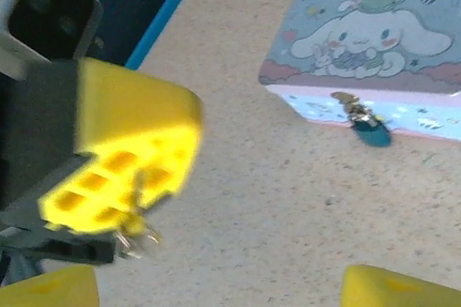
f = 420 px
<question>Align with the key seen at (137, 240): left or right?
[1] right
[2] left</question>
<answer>2</answer>
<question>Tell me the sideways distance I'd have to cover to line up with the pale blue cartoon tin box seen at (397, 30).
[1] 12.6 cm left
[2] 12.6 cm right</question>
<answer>2</answer>
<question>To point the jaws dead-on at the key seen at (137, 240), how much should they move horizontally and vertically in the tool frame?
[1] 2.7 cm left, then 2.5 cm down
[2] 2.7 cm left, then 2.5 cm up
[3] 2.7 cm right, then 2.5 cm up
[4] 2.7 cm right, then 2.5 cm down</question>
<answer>1</answer>
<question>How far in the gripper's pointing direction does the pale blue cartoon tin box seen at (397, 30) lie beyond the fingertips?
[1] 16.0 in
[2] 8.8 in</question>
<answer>2</answer>
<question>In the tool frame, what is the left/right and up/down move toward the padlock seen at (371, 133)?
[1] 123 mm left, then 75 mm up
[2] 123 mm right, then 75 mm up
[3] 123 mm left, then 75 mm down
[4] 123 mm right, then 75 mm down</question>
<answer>4</answer>
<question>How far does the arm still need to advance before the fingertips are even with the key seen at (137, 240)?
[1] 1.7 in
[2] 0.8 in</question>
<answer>1</answer>
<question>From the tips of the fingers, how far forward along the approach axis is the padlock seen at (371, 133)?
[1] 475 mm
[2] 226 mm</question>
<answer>2</answer>
